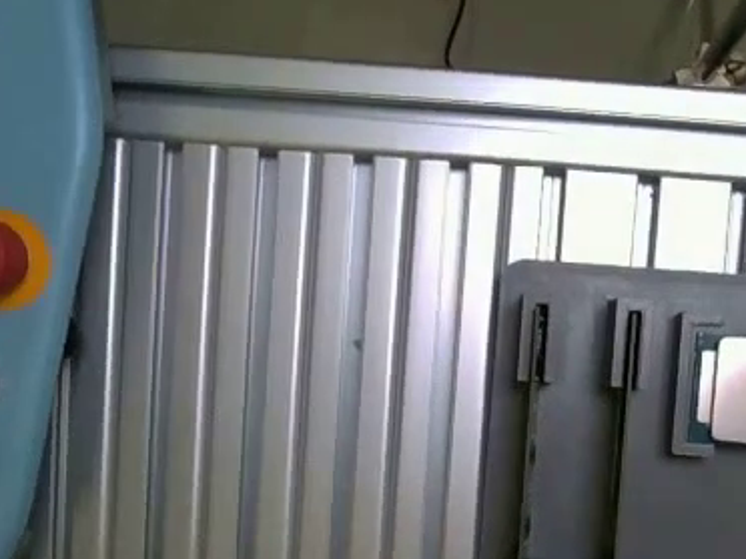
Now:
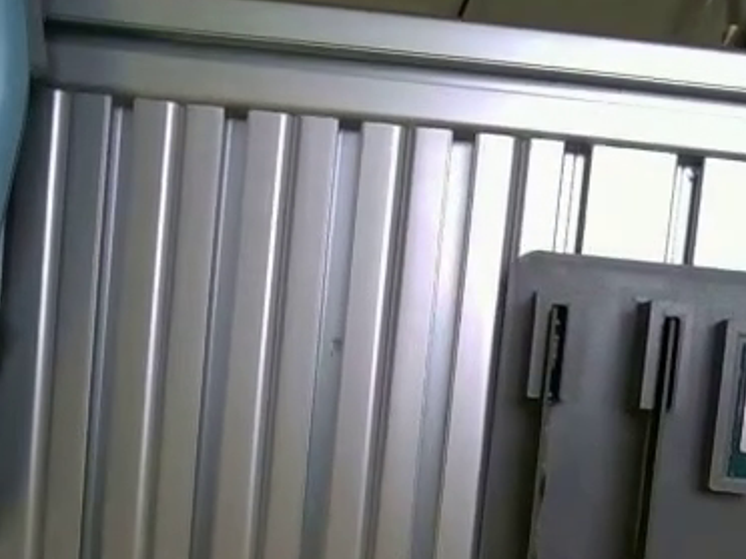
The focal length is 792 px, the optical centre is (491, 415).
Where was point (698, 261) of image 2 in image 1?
[658, 263]
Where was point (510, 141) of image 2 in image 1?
[498, 168]
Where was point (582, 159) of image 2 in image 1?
[558, 181]
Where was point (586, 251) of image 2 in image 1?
[564, 258]
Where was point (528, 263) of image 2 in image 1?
[516, 270]
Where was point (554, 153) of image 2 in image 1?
[535, 177]
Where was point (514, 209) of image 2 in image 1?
[503, 225]
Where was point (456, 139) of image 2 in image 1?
[453, 168]
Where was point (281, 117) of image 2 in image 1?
[306, 155]
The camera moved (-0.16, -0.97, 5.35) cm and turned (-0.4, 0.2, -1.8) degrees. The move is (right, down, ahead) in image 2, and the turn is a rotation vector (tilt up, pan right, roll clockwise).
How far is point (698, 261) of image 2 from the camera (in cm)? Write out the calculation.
Match in image 1: (658, 263)
Lens distortion: small
Without the rotation = (658, 263) rotated by (0.4, -0.2, 1.8) degrees = (660, 263)
Shift in x = 660 - 698 = -38 px
Pixels from centre = 660 - 491 = 169 px
Depth = (focal length * move right - pixels from centre * move ahead) / shift = (792 * (-0.16) - 169 * 5.35) / (-38) = (-126.72 - 904.15) / (-38) = -1030.87 / (-38) = 27.1 cm
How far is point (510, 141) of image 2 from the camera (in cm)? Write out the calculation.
Match in image 1: (498, 168)
Lens distortion: small
Without the rotation = (498, 168) rotated by (0.4, -0.2, 1.8) degrees = (503, 162)
Shift in y = 162 - 141 = 21 px
Pixels from centre = 162 - 415 = -253 px
Depth = (focal length * move down - pixels from centre * move ahead) / shift = (792 * (-0.97) - (-253) * 5.35) / 21 = (-768.24 - (-1353.55)) / 21 = 585.31 / 21 = 27.9 cm
